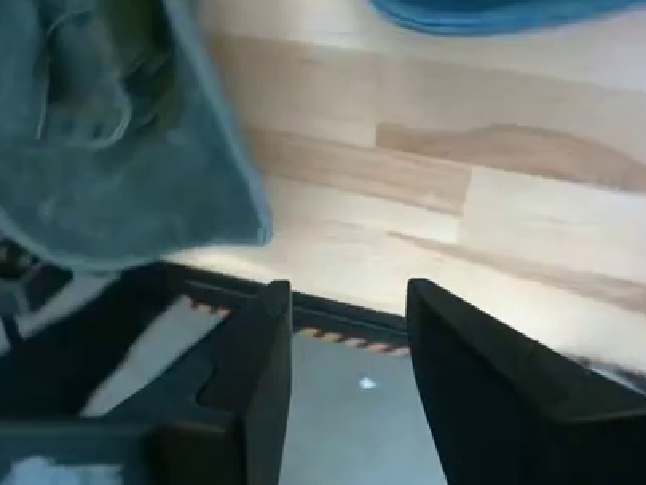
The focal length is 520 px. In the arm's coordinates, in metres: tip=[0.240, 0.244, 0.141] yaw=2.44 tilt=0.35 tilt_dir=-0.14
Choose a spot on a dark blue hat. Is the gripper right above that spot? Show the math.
Dark blue hat: at (75, 94)
Going straight down, the gripper lands at: (434, 99)
Gap right in the image: about -0.171 m
Gap up in the image: about -0.008 m
Image right, in the arm's axes = (cos(yaw), sin(yaw)) = (cos(2.44), sin(2.44)) = (-0.764, 0.645)
Image up, in the arm's axes = (-sin(yaw), cos(yaw)) = (-0.645, -0.764)
Move = gap right * image right + gap up * image up = -0.171 * (-0.764, 0.645) + (-0.008) * (-0.645, -0.764) = (0.136, -0.104) m
New position = tip + move = (0.240, 0.244) + (0.136, -0.104) = (0.376, 0.140) m
Distance to move = sqrt(0.136^2 + (-0.104)^2) = 0.171 m
Lined up (within 0.02 m)? 0.171 >= 0.02, so no
